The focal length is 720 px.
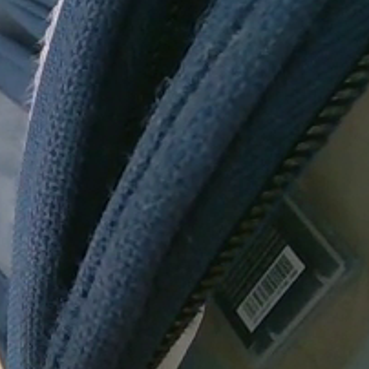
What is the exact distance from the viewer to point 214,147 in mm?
58

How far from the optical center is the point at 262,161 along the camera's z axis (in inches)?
2.37

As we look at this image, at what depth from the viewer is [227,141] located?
0.058 m

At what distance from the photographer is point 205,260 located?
6.3 cm

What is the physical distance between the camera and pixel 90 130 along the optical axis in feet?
0.224

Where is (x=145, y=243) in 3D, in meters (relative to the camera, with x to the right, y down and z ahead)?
(-0.003, 0.005, 0.059)

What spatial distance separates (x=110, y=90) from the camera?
68mm

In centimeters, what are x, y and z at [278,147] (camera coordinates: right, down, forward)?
(0.7, -0.3, 6.0)

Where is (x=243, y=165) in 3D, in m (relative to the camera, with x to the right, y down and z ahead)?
(0.005, -0.001, 0.060)

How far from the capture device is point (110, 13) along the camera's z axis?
6.6cm

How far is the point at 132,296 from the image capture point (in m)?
0.060

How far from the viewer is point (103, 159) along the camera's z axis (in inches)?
2.75
